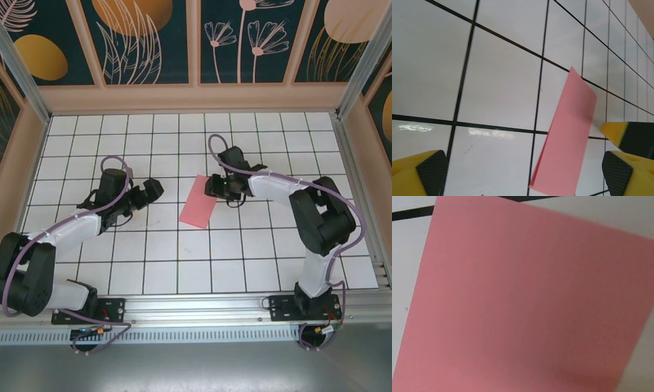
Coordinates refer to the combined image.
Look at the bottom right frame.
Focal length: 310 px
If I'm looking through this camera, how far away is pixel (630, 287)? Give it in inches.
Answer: 4.2 in, roughly.
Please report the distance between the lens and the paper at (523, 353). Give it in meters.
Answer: It's roughly 0.121 m from the lens.
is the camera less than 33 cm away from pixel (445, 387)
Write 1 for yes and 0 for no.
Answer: 1
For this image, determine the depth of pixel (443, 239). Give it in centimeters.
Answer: Close to 13.5 cm.
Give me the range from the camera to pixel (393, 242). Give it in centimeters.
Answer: I'd say 14.7 cm.
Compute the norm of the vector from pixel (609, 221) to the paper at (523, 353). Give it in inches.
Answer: Around 2.2 in.
